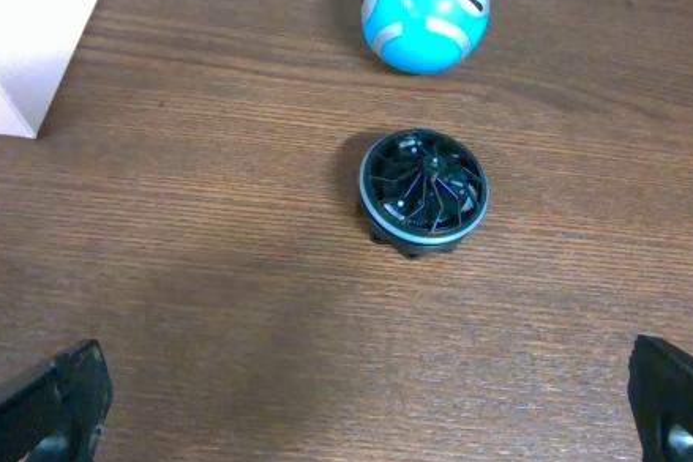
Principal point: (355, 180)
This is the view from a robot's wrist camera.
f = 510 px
Prompt: Using the camera's axis convention (x right, y down, z forward), give the vector in inches that goes from the gripper's fingertips to the disc.
Response: 1.1, -1.2, 4.3

Prompt: In the camera frame (x right, y down, z forward), what are the coordinates of the ball if the origin is placed at the point where the gripper's fingertips meet? Use inches.
Response: 1.2, -4.4, 5.1

